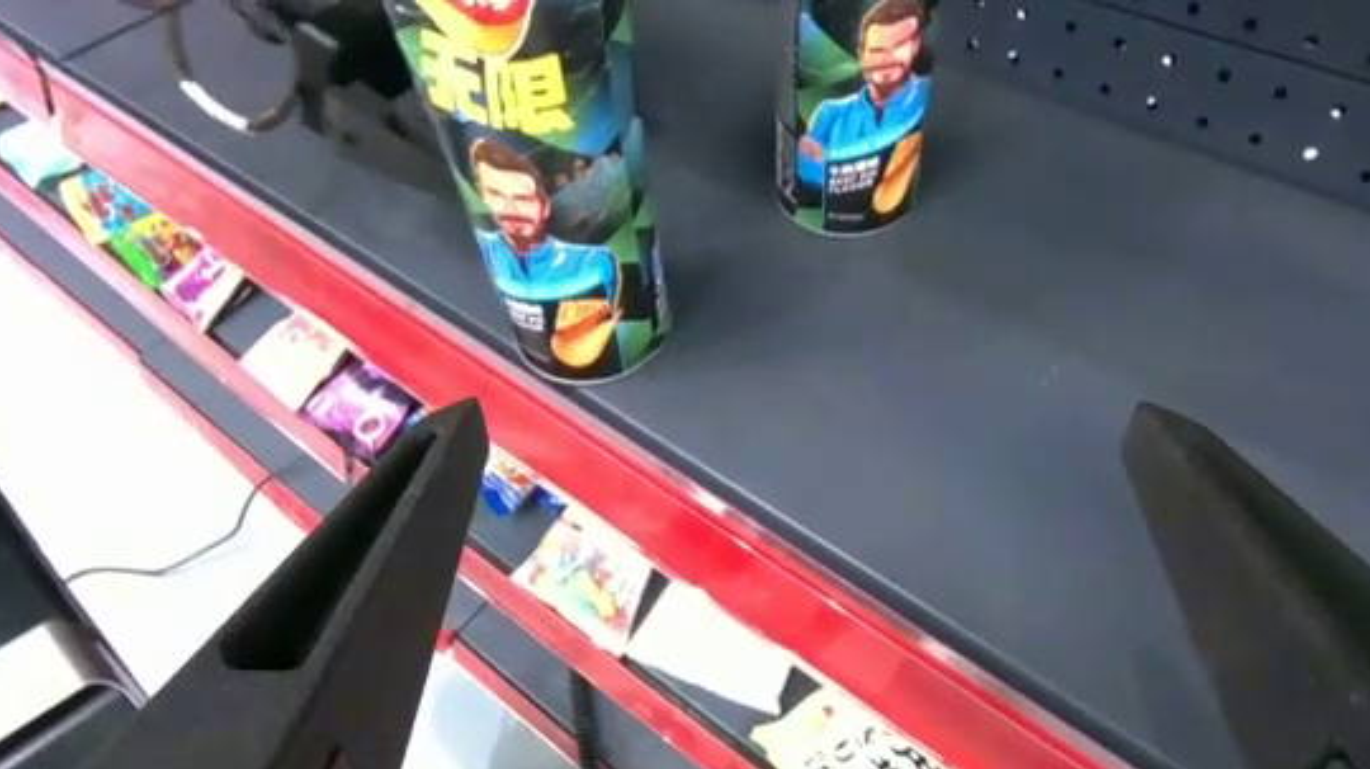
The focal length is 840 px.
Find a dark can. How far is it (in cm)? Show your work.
Pixel: (856, 87)
Edge pixels: (777, 113), (921, 119)
Apparent span = √((921 − 777)² + (119 − 113)²) = 144 px
Actual span ≈ 5.7 cm
Distance from the camera = focal length × actual span ÷ apparent span = 840 × 5.7 ÷ 144 = 33.2 cm
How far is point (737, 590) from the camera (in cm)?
30.0
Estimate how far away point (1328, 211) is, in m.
0.364
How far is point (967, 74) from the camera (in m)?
0.426
